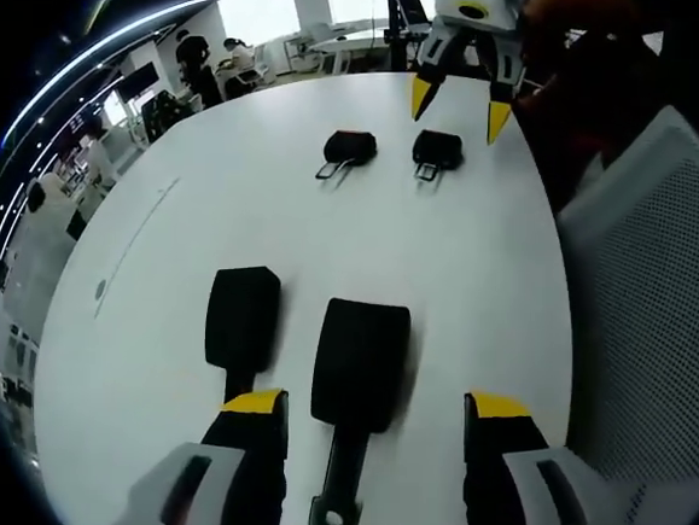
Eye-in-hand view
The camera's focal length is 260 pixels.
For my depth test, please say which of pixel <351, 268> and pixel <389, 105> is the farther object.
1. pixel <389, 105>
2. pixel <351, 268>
1.

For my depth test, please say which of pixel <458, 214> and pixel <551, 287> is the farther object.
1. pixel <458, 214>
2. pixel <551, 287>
1.

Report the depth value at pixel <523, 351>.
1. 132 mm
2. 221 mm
1.

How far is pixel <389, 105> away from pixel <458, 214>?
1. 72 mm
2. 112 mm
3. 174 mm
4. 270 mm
4.

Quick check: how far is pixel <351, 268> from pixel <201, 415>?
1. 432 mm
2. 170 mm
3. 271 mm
2.

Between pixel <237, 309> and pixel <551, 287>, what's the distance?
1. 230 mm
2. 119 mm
1.

